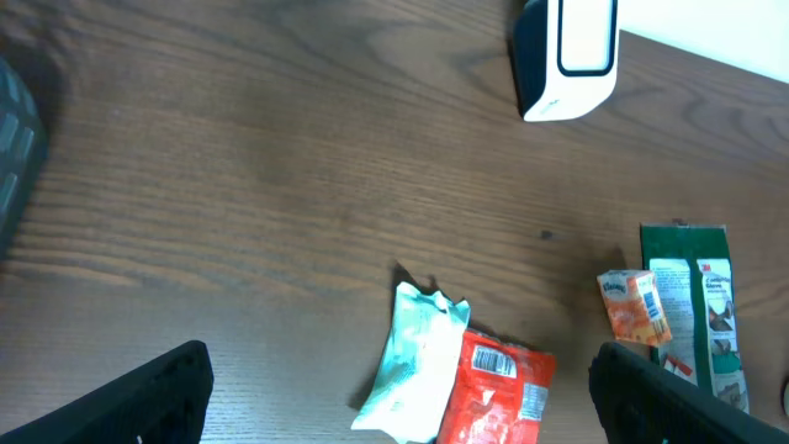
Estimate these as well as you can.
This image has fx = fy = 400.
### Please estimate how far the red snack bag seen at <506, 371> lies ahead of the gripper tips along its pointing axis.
about 19.7 cm

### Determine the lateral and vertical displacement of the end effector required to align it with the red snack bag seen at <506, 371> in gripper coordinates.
right by 9.9 cm / down by 21.1 cm

